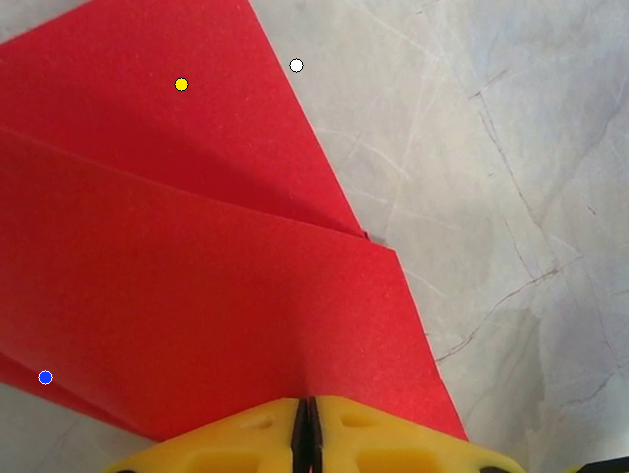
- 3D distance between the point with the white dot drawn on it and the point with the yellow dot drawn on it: 2.2cm
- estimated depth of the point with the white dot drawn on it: 8.4cm
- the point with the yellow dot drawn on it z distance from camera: 7.3cm
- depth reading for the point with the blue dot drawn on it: 6.8cm
